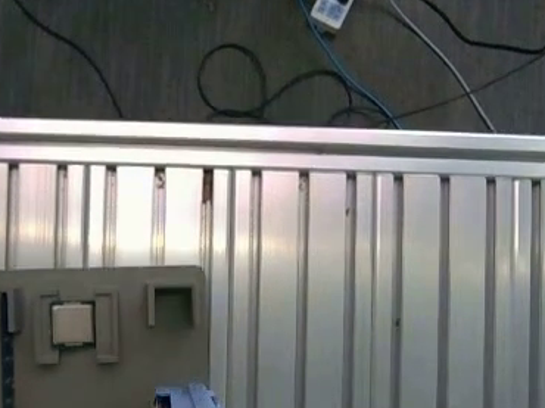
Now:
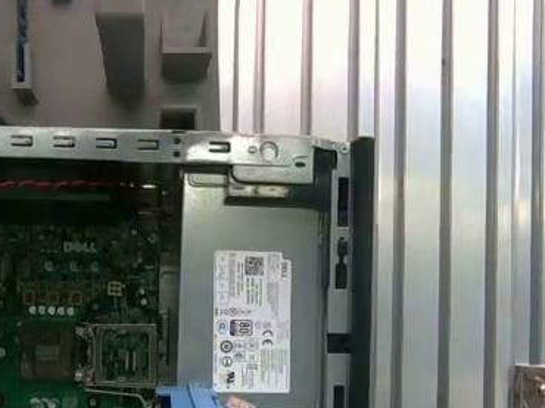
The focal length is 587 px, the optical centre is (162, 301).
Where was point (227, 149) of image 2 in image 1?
out of view
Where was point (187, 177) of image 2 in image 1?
out of view
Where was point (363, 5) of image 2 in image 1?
[357, 356]
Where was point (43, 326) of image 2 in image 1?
out of view
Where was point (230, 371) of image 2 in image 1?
out of view
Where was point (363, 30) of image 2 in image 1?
[357, 382]
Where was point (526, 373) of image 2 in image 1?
out of view
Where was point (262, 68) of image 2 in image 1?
out of view
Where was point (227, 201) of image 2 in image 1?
out of view
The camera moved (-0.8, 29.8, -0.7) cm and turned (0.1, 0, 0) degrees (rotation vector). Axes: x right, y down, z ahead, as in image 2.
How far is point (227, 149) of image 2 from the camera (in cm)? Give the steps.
In image 1: out of view, so can't triangulate
Depth by eye ≈ 30.9 cm
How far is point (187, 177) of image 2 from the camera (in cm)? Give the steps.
In image 1: out of view, so can't triangulate
Depth by eye ≈ 32.2 cm
